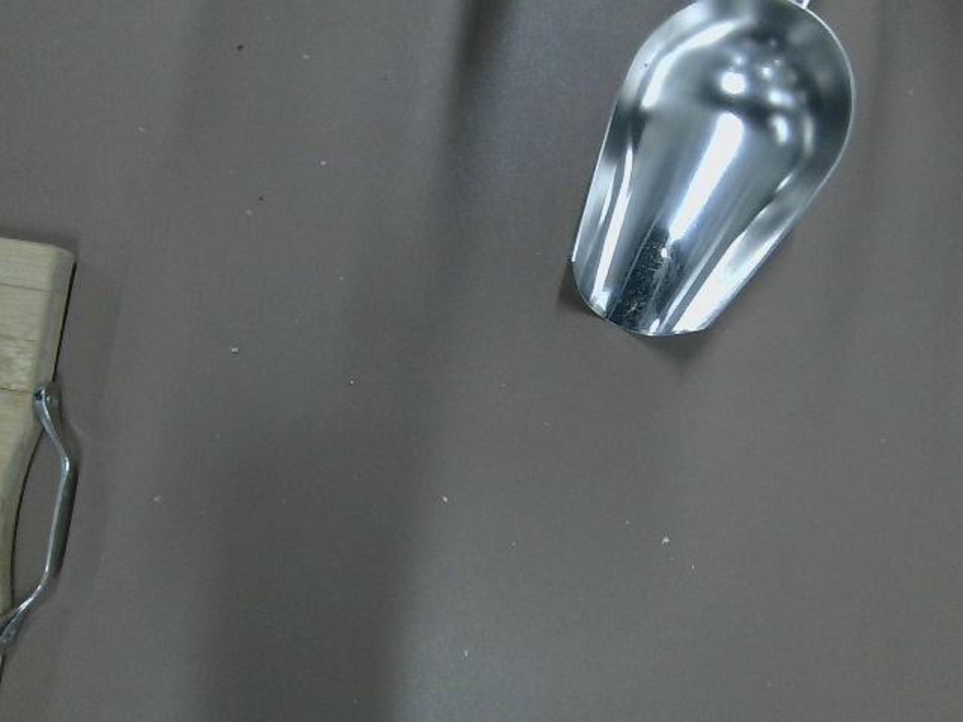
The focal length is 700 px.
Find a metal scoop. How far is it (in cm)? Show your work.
Location: (727, 136)
Edges: (608, 131), (813, 197)
Size in the image = √((813 − 608)² + (197 − 131)²) = 215 px
True size ≈ 9.3 cm
Depth = focal length × true size / size in the image = 700 × 9.3 / 215 = 30.3 cm
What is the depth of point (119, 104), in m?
0.326
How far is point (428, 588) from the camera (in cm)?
31.6
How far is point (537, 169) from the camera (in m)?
0.330
